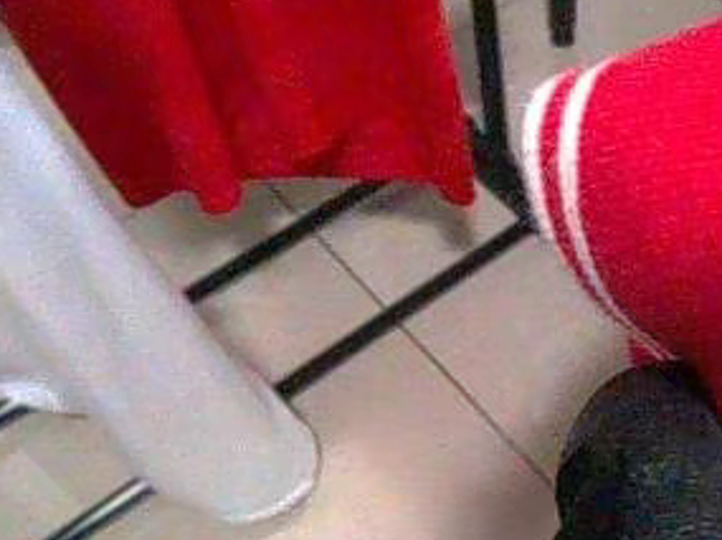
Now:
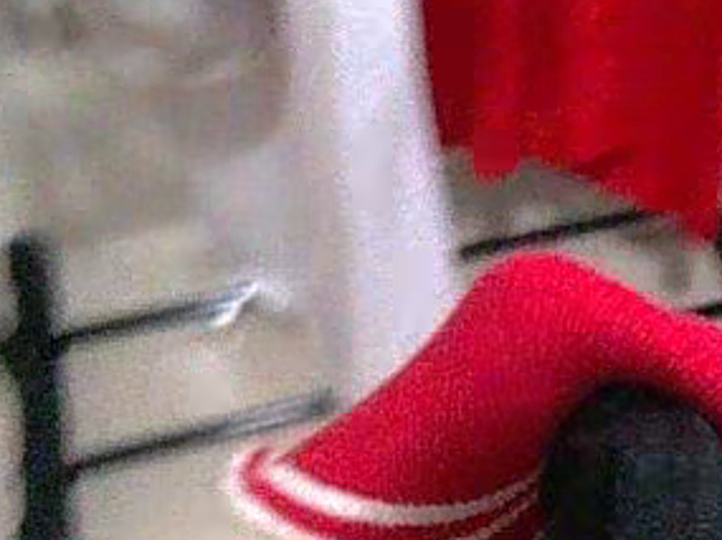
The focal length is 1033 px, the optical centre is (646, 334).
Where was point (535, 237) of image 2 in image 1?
[297, 232]
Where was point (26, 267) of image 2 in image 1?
out of view
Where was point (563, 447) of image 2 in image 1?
on the gripper
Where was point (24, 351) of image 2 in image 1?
out of view
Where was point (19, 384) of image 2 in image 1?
out of view
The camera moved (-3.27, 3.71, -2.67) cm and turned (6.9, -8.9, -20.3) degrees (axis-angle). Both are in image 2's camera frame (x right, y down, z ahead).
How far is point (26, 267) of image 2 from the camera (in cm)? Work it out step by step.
Same point in image 1: out of view, so can't triangulate
Depth by eye ≈ 91.4 cm
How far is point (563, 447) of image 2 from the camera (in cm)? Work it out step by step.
Same point in image 1: it moves with the camera, so can't triangulate
Depth by eye ≈ 8.2 cm
